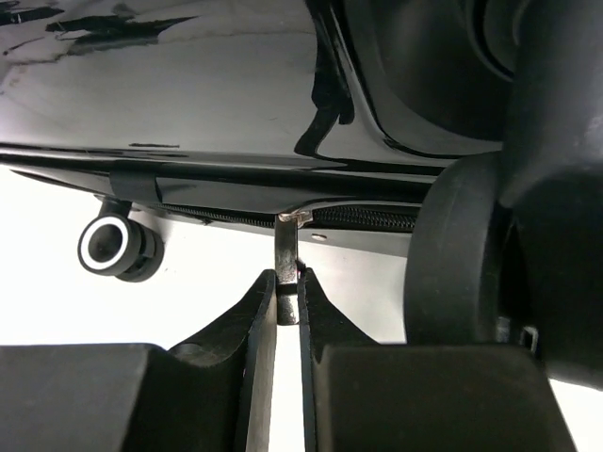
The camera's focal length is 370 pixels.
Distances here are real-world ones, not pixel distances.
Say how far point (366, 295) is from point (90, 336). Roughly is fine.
The distance is about 25 cm.

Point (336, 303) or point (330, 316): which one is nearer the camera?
Point (330, 316) is nearer the lens.

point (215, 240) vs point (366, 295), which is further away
It's point (215, 240).

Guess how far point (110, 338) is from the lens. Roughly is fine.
The camera is 31 cm from point (110, 338).

